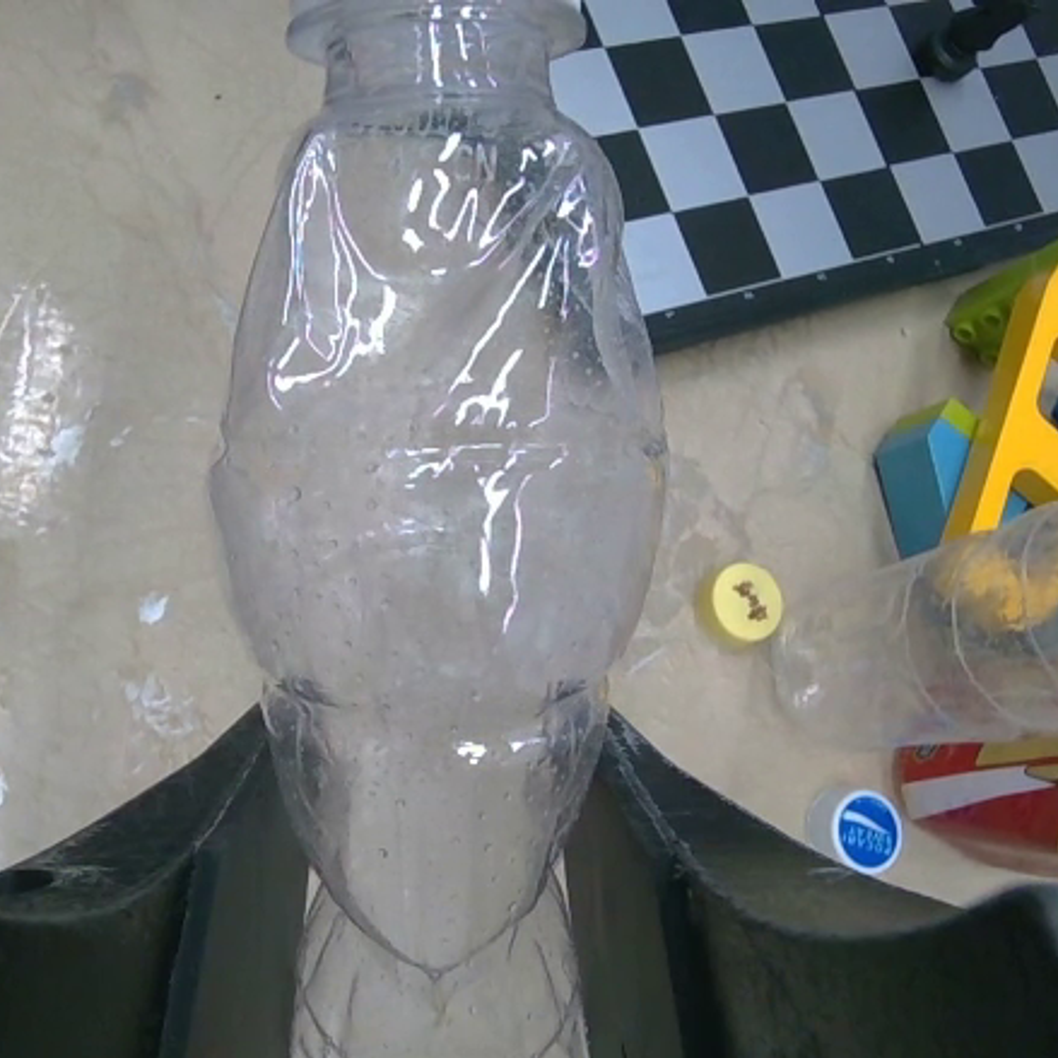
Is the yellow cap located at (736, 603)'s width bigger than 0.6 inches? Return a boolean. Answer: True
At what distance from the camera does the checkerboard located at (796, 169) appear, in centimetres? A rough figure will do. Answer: Roughly 37 centimetres.
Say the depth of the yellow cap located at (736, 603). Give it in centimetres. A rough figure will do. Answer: The depth is 34 centimetres.
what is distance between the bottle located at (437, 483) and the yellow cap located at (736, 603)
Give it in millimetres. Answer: Just about 275 millimetres.
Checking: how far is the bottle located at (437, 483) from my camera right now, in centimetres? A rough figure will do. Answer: It's about 9 centimetres away.
